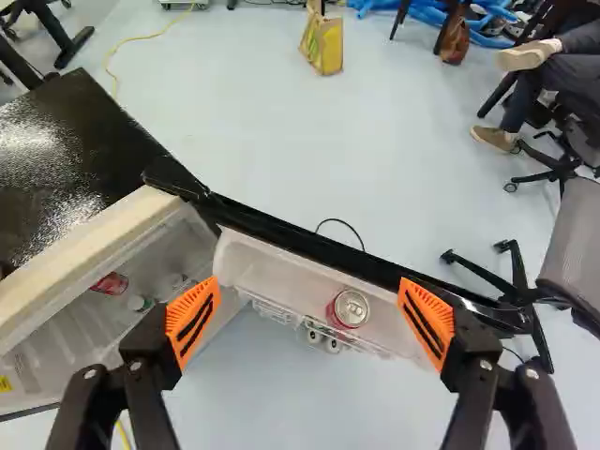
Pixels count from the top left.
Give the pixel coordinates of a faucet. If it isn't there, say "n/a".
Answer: n/a
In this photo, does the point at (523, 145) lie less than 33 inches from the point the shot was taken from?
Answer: no
